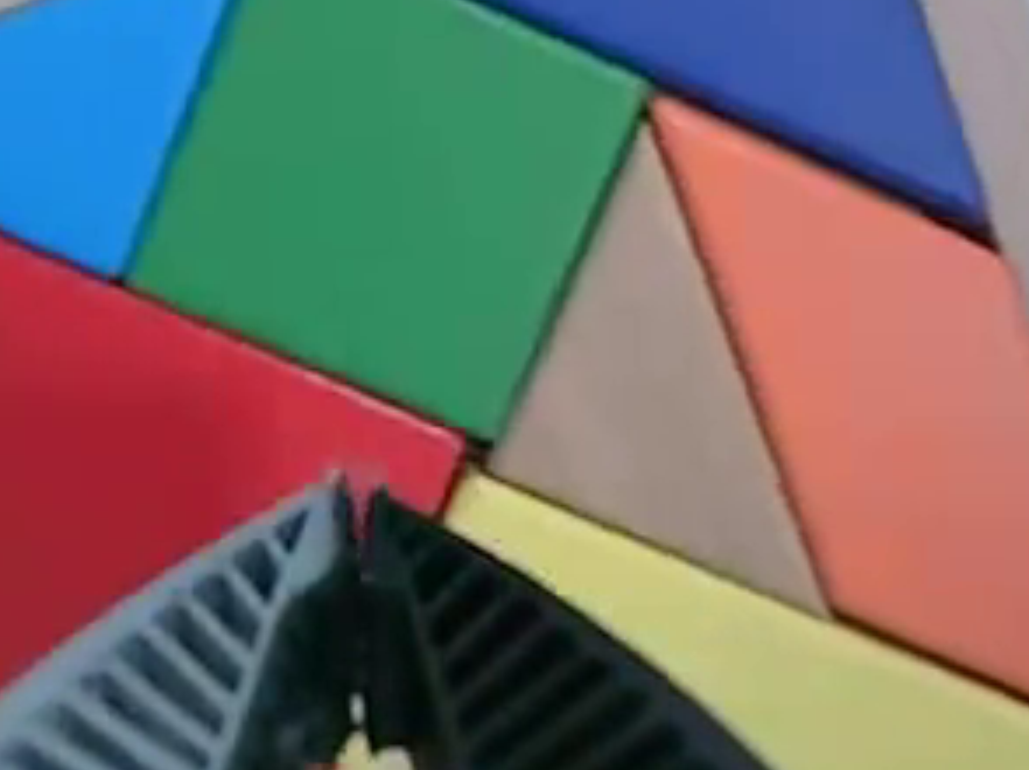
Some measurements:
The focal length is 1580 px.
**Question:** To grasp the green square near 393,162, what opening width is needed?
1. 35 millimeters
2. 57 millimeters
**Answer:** 1

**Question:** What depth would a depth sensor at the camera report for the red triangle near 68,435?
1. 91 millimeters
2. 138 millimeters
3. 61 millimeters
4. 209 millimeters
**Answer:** 2

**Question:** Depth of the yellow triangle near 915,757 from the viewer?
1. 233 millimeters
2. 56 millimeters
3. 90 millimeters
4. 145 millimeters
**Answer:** 4

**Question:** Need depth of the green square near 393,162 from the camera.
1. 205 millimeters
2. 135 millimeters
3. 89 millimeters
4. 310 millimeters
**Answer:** 2

